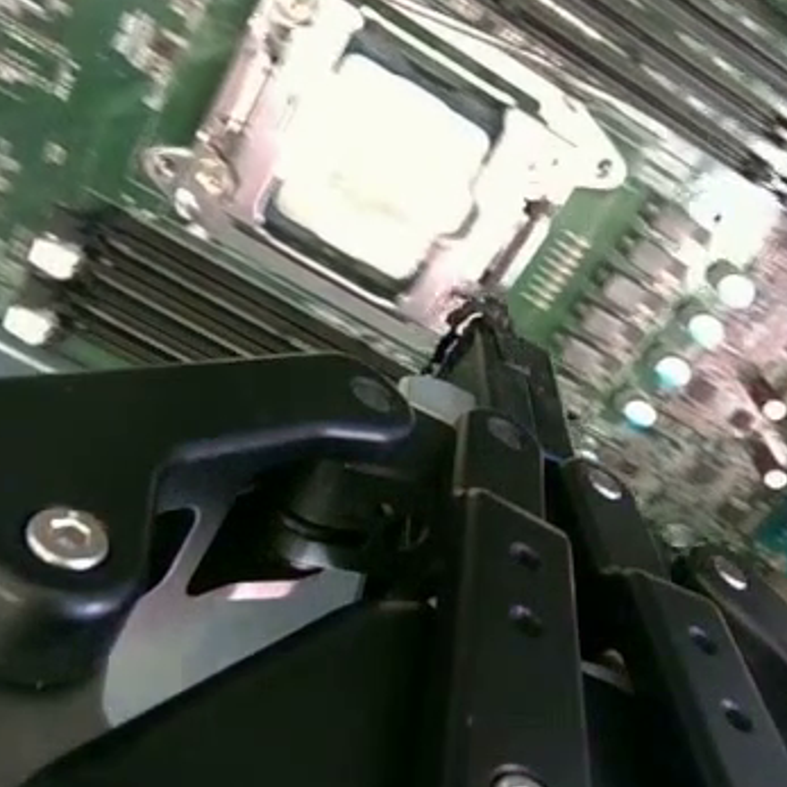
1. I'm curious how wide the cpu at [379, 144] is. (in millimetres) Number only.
47
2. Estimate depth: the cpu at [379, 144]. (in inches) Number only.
8.4
